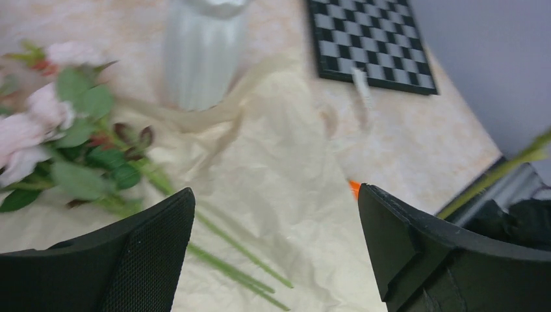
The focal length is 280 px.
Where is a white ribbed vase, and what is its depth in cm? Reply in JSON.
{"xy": [205, 25], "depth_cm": 24.2}
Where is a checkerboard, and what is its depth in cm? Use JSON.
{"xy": [364, 29], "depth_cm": 62.7}
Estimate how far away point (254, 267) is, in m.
0.388
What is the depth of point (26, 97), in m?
0.354
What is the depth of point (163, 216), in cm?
10.5
